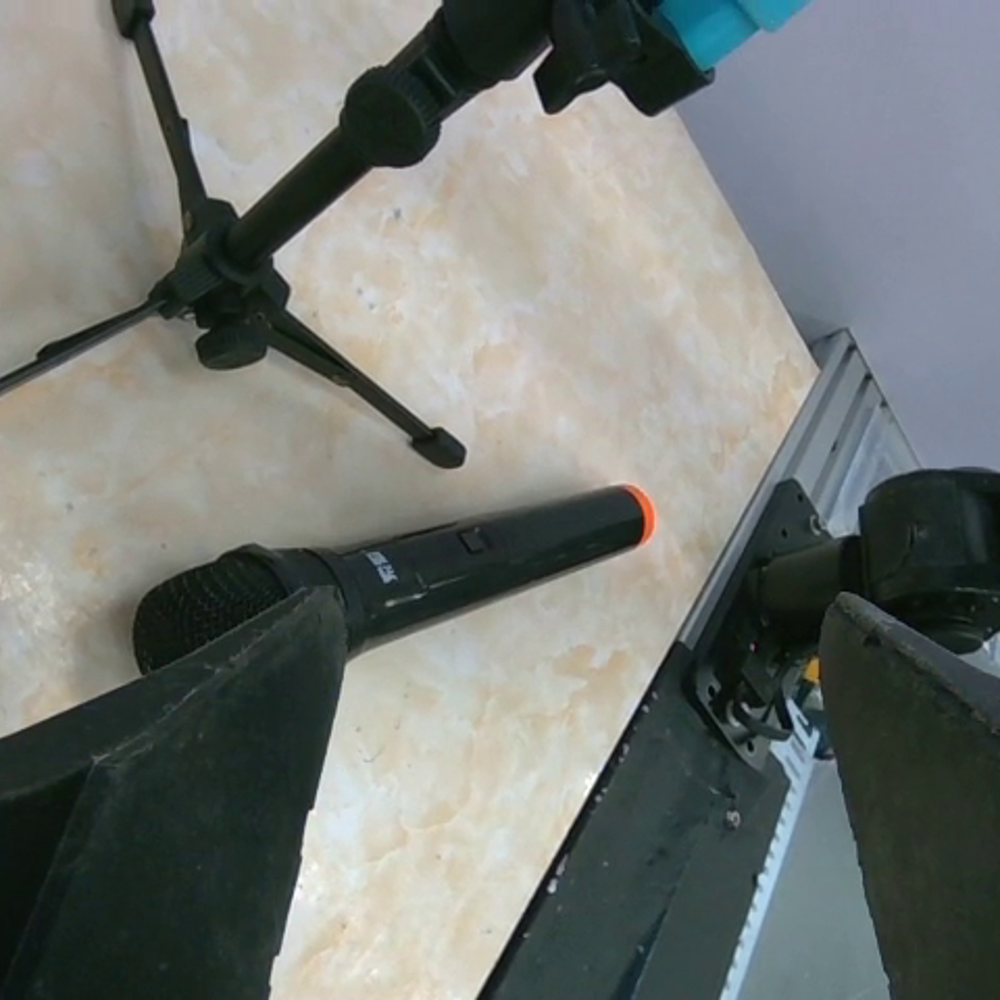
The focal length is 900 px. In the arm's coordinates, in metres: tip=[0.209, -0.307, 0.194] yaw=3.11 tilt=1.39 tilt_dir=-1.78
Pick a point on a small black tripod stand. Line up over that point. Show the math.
Small black tripod stand: pixel (482, 40)
Spot straight below the gripper: (140, 751)
Gap right in the image: about -0.020 m, ignoring height (the point only appears right of the landing spot because of the viewpoint)
Gap up in the image: about 0.132 m
Image right, in the arm's axes = (cos(yaw), sin(yaw)) = (cos(3.11), sin(3.11)) = (-1.000, 0.032)
Image up, in the arm's axes = (-sin(yaw), cos(yaw)) = (-0.032, -1.000)
Move = gap right * image right + gap up * image up = -0.020 * (-1.000, 0.032) + 0.132 * (-0.032, -1.000) = (0.016, -0.133) m
New position = tip + move = (0.209, -0.307) + (0.016, -0.133) = (0.225, -0.440) m
Distance to move = sqrt(0.016^2 + (-0.133)^2) = 0.134 m
Lined up before the move (within 0.02 m)? 0.134 >= 0.02, so no
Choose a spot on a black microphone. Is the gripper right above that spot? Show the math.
Black microphone: pixel (413, 578)
Spot straight below the gripper: (140, 751)
Gap right in the image: about 0.063 m
Gap up in the image: about 0.062 m
Image right, in the arm's axes = (cos(yaw), sin(yaw)) = (cos(3.11), sin(3.11)) = (-1.000, 0.032)
Image up, in the arm's axes = (-sin(yaw), cos(yaw)) = (-0.032, -1.000)
Move = gap right * image right + gap up * image up = 0.063 * (-1.000, 0.032) + 0.062 * (-0.032, -1.000) = (-0.065, -0.060) m
New position = tip + move = (0.209, -0.307) + (-0.065, -0.060) = (0.144, -0.367) m
Distance to move = sqrt((-0.065)^2 + (-0.060)^2) = 0.088 m
Lined up (within 0.02 m)? 0.088 >= 0.02, so no
